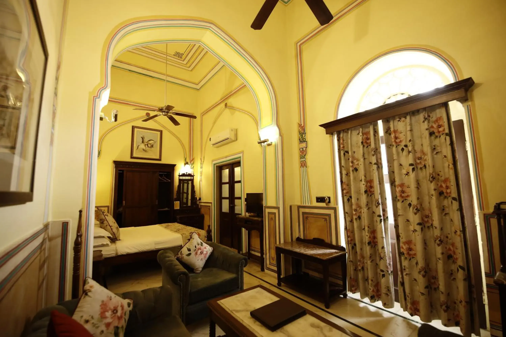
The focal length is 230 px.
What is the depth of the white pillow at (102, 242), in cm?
312.7
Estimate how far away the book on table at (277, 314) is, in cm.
163.2
